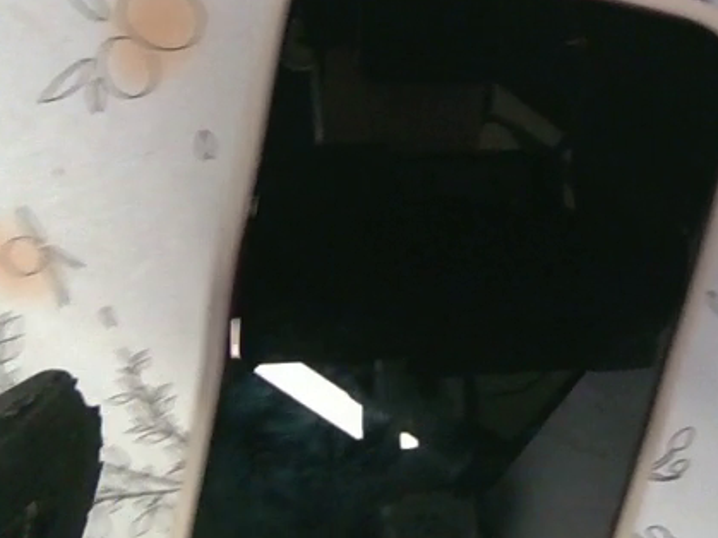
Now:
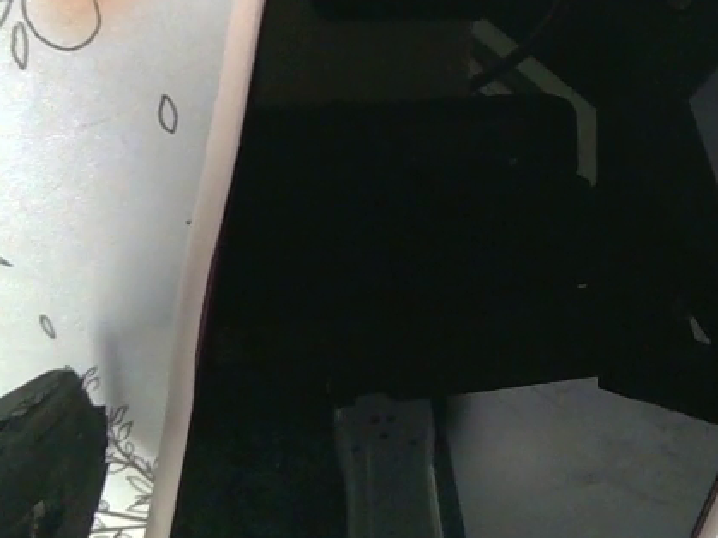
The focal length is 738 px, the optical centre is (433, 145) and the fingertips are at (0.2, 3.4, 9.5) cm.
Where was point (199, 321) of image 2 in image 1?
[224, 313]
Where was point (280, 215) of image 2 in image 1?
[289, 223]
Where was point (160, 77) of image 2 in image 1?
[199, 117]
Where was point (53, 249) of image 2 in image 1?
[115, 253]
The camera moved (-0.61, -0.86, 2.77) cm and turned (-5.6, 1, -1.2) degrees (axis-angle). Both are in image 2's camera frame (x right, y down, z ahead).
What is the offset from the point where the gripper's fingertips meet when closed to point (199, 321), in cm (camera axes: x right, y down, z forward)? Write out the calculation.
In image 1: (224, 313)
Lens distortion: small
With the camera's turn undone = (224, 313) rotated by (5.6, -1, 1.2) degrees = (211, 235)
Parallax in y = 235 − 321 = -86 px
Pixels from centre = 235 − 145 = 90 px
Depth = (focal length × move down − pixels from centre × move ahead) / parallax = (738 × (-0.86) − 90 × 2.77) / (-86) = (-634.68 − 249.3) / (-86) = -883.98 / (-86) = 10.3 cm
Right of the camera = (x − centre x) × depth / focal length = (199 − 433) × 10.3 / 738 = -3.3 cm
Down from the camera = (y − centre y) × depth / focal length = (321 − 145) × 10.3 / 738 = 2.5 cm
From the fingertips = (right, down, depth) − fingertips = (-3.3, 2.5, 10.3) − (0.2, 3.4, 9.5) = (-3.5, -0.9, 0.8) cm
Between the fingers? maybe
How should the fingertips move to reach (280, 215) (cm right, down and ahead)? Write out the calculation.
In image 1: (289, 223)
Lens distortion: small
With the camera's turn undone = (289, 223) rotated by (5.6, -1, 1.2) degrees = (276, 148)
Parallax in y = 148 − 215 = -67 px
Pixels from centre = 148 − 145 = 3 px
Depth = (focal length × move down − pixels from centre × move ahead) / parallax = (738 × (-0.86) − 3 × 2.77) / (-67) = (-634.68 − 8.31) / (-67) = -642.99 / (-67) = 9.6 cm
Right of the camera = (x − centre x) × depth / focal length = (280 − 433) × 9.6 / 738 = -2.0 cm
Down from the camera = (y − centre y) × depth / focal length = (215 − 145) × 9.6 / 738 = 0.9 cm
From the fingertips = (right, down, depth) − fingertips = (-2.0, 0.9, 9.6) − (0.2, 3.4, 9.5) = (-2.2, -2.5, 0.1) cm
Between the fingers? no
